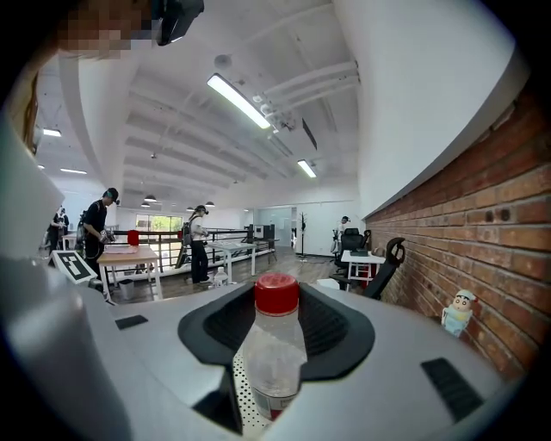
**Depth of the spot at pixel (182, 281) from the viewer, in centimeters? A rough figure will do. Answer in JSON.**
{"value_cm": 225}

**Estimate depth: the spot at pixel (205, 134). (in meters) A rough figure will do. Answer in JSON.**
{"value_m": 2.95}

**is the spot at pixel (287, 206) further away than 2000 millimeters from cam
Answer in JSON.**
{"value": true}

